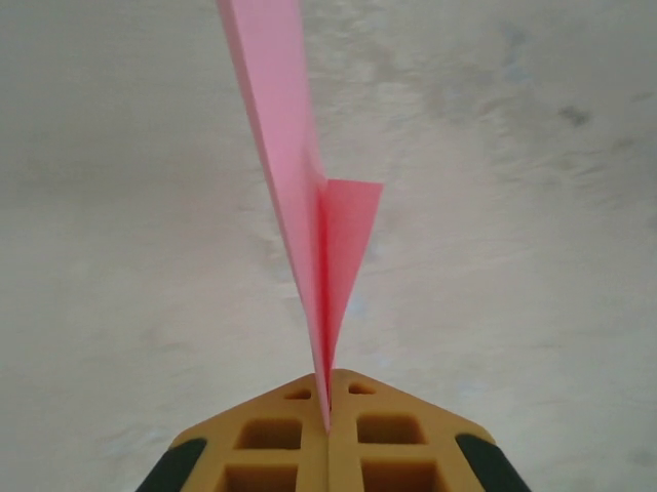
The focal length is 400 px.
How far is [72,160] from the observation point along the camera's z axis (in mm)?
225

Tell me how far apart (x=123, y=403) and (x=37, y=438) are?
0.138ft

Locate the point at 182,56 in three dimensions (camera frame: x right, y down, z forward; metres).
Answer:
(-0.090, -0.118, 0.251)

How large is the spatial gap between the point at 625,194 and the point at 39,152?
473 millimetres

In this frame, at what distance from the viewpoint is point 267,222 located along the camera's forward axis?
259 millimetres

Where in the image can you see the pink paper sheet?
(308,220)

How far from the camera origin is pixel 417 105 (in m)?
0.308

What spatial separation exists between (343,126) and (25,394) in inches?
9.71

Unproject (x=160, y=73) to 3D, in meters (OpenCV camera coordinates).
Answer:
(-0.101, -0.106, 0.246)

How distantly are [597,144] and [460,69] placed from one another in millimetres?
161

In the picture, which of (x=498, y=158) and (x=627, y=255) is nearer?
(x=498, y=158)

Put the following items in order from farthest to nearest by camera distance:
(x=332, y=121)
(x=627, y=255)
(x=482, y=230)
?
(x=627, y=255) → (x=482, y=230) → (x=332, y=121)

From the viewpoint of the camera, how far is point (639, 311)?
1.201 feet

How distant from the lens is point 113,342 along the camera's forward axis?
0.728 feet

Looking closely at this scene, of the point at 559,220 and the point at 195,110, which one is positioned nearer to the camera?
the point at 195,110

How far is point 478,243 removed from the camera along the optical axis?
1.029 feet

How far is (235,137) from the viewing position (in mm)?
257

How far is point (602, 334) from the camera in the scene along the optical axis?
34.7cm
